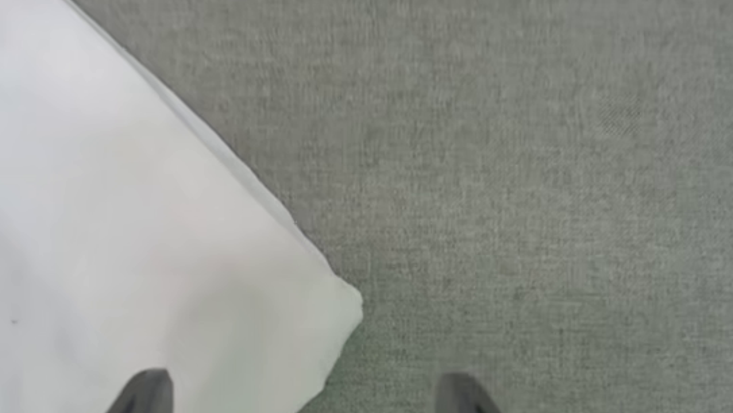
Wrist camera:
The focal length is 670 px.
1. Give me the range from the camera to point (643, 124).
196 millimetres.
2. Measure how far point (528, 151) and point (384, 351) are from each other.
66 millimetres.
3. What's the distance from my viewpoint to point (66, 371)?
152 millimetres.
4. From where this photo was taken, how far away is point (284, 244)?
166 millimetres.
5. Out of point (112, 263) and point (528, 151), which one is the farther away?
Point (528, 151).
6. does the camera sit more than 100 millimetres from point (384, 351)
Yes.
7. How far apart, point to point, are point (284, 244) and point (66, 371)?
61 millimetres.
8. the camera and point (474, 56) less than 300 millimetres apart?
Yes.
